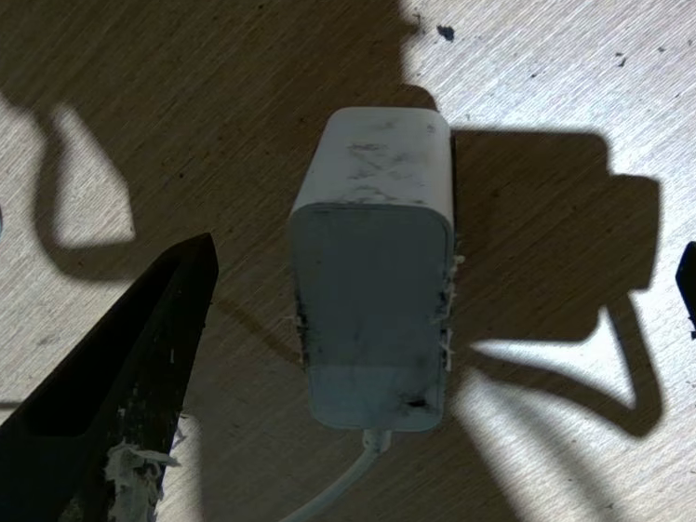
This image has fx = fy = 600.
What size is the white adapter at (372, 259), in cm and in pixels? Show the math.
Physical span ≈ 6.9 cm
Edges: (372, 108), (372, 428)
Span in pixels = 428 - 108 = 320 px
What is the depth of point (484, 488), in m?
0.190
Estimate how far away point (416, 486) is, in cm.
19.2
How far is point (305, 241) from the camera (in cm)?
10.4
